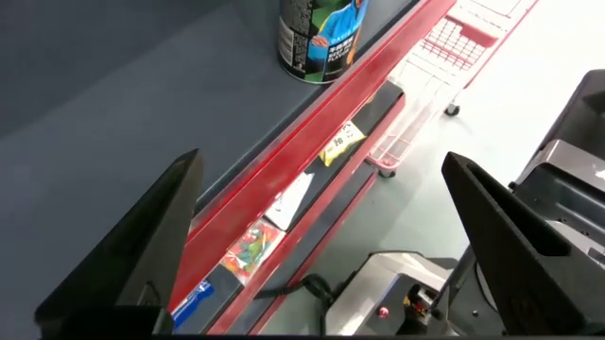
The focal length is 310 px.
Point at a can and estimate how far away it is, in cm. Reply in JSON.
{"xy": [319, 23], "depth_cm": 21.8}
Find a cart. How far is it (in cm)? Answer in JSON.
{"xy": [486, 23], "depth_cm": 67.7}
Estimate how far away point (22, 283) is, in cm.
17.5
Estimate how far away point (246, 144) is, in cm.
22.7
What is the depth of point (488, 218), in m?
0.10
